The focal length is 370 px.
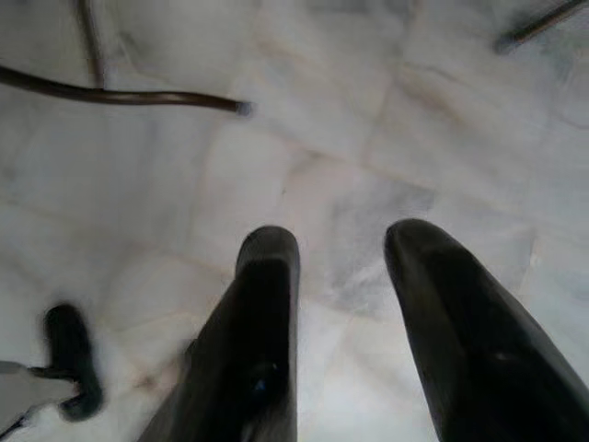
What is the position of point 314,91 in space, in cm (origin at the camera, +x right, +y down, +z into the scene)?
(3.5, -22.6, 67.0)

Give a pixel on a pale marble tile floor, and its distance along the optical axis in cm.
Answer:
[368,183], 65.4 cm

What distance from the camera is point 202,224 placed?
647mm

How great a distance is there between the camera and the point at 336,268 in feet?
2.10

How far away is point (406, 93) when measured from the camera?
0.67 m

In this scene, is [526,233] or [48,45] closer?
[526,233]

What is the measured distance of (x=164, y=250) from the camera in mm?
642

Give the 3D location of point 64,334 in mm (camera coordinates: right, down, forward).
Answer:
(-379, 194, 610)

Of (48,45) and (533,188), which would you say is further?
(48,45)

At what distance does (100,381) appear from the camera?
62.3 centimetres

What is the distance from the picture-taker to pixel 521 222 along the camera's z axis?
64.5 cm

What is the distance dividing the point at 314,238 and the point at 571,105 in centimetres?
52.0

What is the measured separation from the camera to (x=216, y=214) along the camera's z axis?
2.127ft

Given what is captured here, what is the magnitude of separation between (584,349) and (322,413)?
1.494 ft

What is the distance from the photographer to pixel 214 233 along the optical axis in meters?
0.65

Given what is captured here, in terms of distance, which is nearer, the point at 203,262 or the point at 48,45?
the point at 203,262

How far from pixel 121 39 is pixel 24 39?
0.23 metres

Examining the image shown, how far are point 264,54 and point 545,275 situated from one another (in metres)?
0.63
